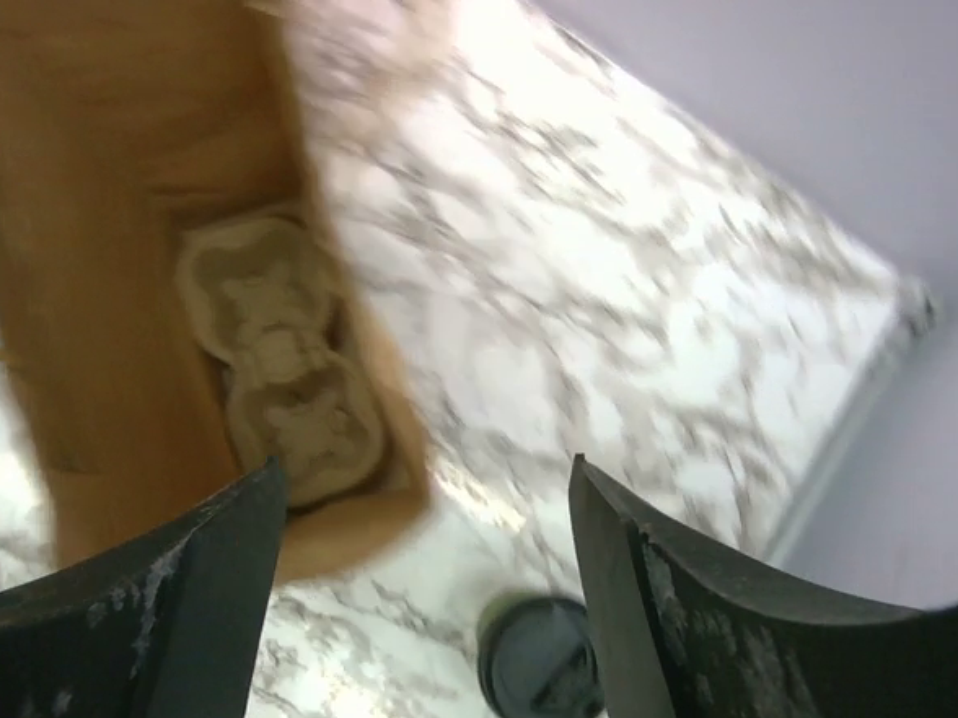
Operator: In this image, is the brown paper bag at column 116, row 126 less than 20 cm from the tips of the fingers? True or false?
Robot: false
Operator: Where is the black lid at column 536, row 666 left-right relative to the gripper fingers, and how far?
Robot: right by 5.8 cm
Operator: How much more forward travel do the fingers need to be level with the black lid at column 536, row 666?
Robot: 4.3 cm
